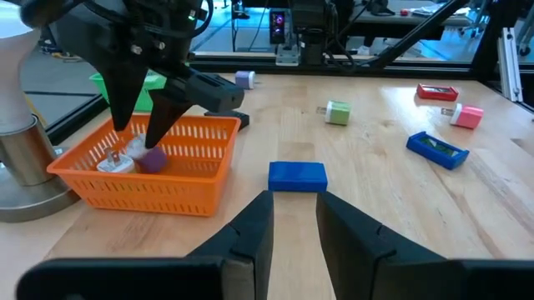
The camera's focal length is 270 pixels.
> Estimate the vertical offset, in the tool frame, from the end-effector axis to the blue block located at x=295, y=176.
The up/down offset of the blue block located at x=295, y=176 from the tool axis, in the gripper's frame, is 6.5 cm down.
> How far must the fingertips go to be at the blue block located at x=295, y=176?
The blue block located at x=295, y=176 lies roughly 17.9 cm from the fingertips.
